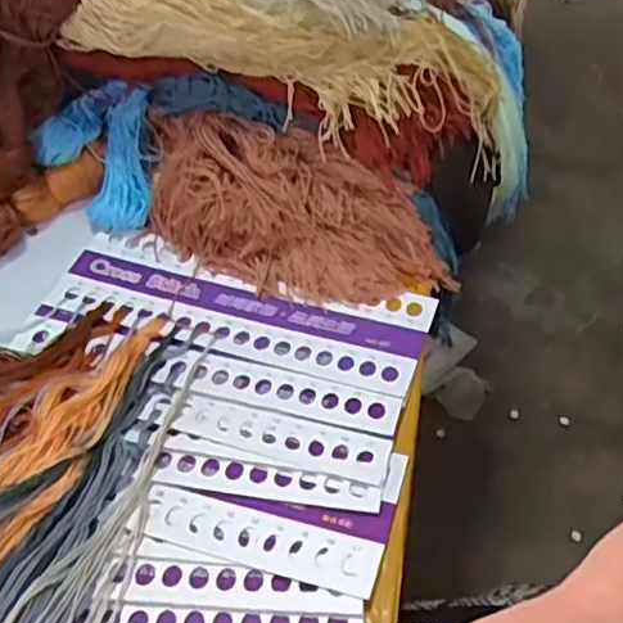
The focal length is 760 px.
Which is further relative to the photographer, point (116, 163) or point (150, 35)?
point (116, 163)

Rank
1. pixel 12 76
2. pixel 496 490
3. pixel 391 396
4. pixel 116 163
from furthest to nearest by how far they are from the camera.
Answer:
pixel 496 490, pixel 116 163, pixel 12 76, pixel 391 396

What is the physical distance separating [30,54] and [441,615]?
1.339ft

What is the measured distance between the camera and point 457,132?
48.6 cm

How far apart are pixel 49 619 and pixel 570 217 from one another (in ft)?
3.833

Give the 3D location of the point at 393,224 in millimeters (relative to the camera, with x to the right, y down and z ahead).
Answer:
(52, -55, 482)

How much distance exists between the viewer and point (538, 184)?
4.363ft

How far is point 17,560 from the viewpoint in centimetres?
35.5

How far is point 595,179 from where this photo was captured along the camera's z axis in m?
1.343

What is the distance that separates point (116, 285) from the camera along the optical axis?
0.488 metres

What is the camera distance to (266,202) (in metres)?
0.477

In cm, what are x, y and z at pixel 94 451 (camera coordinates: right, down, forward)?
(-11.4, 7.4, 39.6)

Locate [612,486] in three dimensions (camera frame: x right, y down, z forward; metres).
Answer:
(0.414, 0.241, 1.052)

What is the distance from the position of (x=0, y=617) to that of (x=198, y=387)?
0.510 ft

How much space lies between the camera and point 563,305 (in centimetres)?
123.6

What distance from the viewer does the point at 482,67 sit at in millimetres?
511

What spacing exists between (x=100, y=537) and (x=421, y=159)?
0.293 metres

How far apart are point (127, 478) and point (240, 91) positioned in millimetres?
247

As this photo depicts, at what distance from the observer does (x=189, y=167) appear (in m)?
0.489

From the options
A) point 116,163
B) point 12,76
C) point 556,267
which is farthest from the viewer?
point 556,267

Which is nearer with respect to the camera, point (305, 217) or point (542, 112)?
point (305, 217)

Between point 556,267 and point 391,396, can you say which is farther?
point 556,267

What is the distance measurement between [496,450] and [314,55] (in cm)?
76.5
